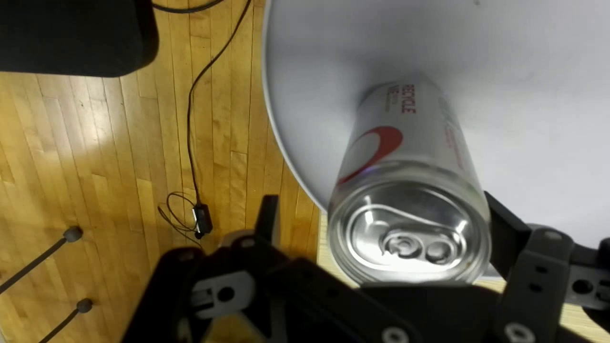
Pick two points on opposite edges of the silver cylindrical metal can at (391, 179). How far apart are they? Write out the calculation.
True size ~ 5.0 cm
Edge pixels: (337, 181), (476, 178)
Apparent size = sqrt((476 - 337)**2 + (181 - 178)**2) = 139 px
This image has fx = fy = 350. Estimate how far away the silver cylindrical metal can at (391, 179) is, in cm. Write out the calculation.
Depth = focal length * true size / apparent size = 350 * 5.0 / 139 = 12.6 cm
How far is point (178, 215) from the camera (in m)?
1.423
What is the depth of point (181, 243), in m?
1.503
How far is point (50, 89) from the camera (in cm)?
125.8
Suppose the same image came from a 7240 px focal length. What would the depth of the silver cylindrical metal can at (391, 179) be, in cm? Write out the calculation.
Depth = focal length * true size / apparent size = 7240 * 5.0 / 139 = 260.4 cm
